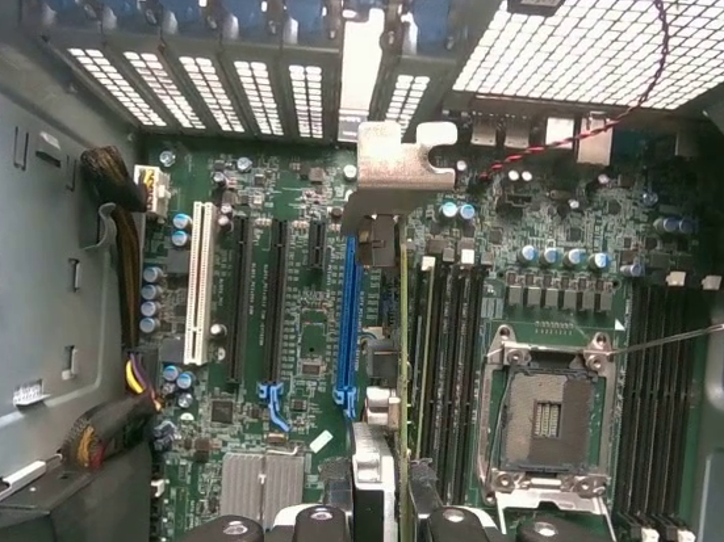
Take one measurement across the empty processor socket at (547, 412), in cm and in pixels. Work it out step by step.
True span ≈ 5.7 cm
Opposite edges: (543, 472), (551, 371)
Apparent span = √((551 − 543)² + (472 − 371)²) = 101 px
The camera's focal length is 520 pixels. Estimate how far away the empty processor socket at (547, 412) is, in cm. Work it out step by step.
Distance from the camera = focal length × true span / apparent span = 520 × 5.7 / 101 = 29.3 cm
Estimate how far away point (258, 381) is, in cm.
28.6
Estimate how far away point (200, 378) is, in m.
0.285
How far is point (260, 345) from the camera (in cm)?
28.6
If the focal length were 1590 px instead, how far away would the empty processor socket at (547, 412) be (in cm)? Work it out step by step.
Distance from the camera = focal length × true span / apparent span = 1590 × 5.7 / 101 = 89.7 cm
